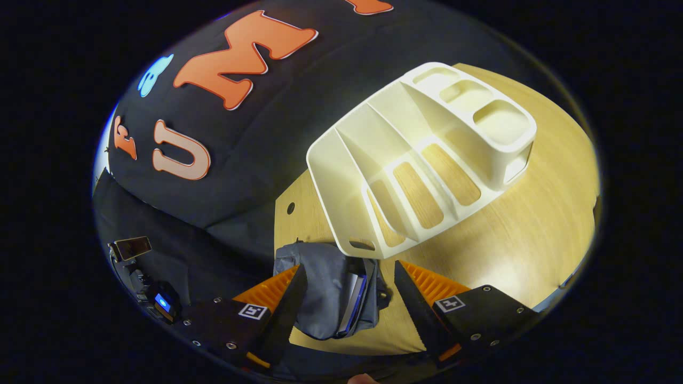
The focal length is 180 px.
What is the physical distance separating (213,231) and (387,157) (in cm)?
102.0

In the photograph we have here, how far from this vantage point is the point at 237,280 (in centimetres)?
65.9

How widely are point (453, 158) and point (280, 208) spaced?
686 millimetres

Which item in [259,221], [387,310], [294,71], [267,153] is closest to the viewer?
[387,310]

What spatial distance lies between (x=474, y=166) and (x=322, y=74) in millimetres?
450

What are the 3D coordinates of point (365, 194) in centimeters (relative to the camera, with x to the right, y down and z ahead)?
(5.5, -0.6, 40.4)

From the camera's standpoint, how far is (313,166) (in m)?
0.313

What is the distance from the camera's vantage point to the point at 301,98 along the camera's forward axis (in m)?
0.411

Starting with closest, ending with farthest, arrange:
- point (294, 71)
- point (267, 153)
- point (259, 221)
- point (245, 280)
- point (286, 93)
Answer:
1. point (294, 71)
2. point (286, 93)
3. point (267, 153)
4. point (245, 280)
5. point (259, 221)

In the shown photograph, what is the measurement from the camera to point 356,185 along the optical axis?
1.311 feet

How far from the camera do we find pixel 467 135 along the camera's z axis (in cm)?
17.5

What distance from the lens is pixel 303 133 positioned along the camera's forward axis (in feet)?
1.743

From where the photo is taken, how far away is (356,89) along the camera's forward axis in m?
0.429

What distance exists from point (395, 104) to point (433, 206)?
22.1 cm

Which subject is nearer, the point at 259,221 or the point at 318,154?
the point at 318,154

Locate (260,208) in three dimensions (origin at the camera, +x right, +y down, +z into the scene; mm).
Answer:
(-431, 74, 826)

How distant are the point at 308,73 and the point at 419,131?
33.9 centimetres

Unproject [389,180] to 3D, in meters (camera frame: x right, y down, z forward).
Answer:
(0.107, -0.043, 0.377)

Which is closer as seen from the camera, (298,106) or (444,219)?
(444,219)

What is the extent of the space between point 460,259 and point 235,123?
26.08 inches

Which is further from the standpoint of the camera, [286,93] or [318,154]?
[286,93]

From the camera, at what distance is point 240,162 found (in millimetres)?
544

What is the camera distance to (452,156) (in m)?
0.281
